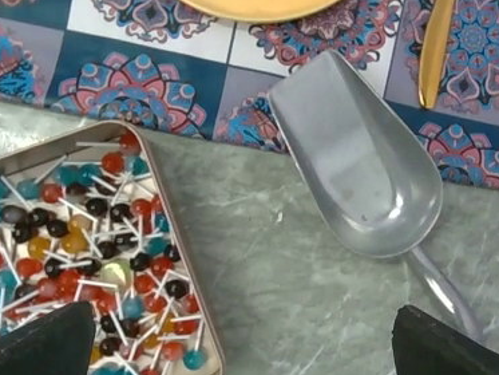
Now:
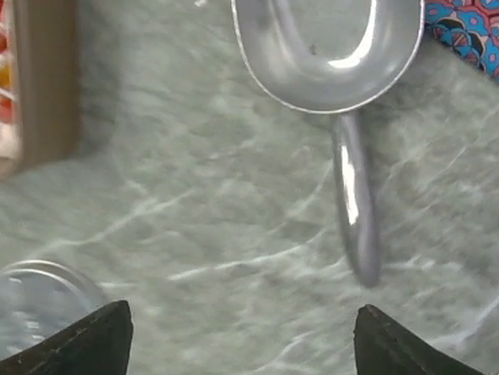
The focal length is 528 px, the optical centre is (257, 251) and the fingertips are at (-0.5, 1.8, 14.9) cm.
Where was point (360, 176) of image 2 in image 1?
[442, 280]
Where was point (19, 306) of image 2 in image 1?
out of view
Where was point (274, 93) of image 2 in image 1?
[366, 252]
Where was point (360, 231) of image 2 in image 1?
[461, 315]
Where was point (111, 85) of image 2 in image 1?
[237, 300]
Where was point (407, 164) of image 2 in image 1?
[456, 260]
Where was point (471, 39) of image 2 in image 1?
[458, 170]
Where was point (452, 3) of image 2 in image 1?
[436, 155]
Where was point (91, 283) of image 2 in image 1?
out of view
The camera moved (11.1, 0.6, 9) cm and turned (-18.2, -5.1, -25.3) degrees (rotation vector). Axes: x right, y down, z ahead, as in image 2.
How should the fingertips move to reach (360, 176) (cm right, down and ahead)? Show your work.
Same point in image 1: (442, 280)
Lens distortion: small
Corrected for the turn = (442, 280) rotated by (18.2, 5.1, 25.3) degrees = (503, 205)
Parallax in x = 503 − 360 = 143 px
Pixels from centre = 503 − 257 = 246 px
Depth = (focal length × move right − pixels from centre × move ahead) ÷ parallax = (528 × 11.1 − 246 × 9) ÷ 143 = (5860.8 − 2214) ÷ 143 = 3646.8 ÷ 143 = 25.5 cm
Right of the camera = (x − centre x) × depth ÷ focal length = (360 − 257) × 25.5 ÷ 528 = 5.0 cm
Down from the camera = (y − centre y) × depth ÷ focal length = (176 − 251) × 25.5 ÷ 528 = -3.6 cm
Offset = (right, down, depth) − fingertips = (5.0, -3.6, 25.5) − (-0.5, 1.8, 14.9) = (5.5, -5.4, 10.6) cm
Would the fingertips close on that exact spot? no
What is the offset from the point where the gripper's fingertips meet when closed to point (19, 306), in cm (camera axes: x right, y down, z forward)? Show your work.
Same point in image 1: out of view, so can't triangulate
Depth ≈ 32.8 cm
Right of the camera = (x − centre x) × depth ÷ focal length = (19 − 257) × 32.8 ÷ 528 = -14.8 cm
Down from the camera = (y − centre y) × depth ÷ focal length = (306 − 251) × 32.8 ÷ 528 = 3.4 cm
Offset = (right, down, depth) − fingertips = (-14.8, 3.4, 32.8) − (-0.5, 1.8, 14.9) = (-14.3, 1.6, 17.9) cm
Would the fingertips close on that exact spot? no
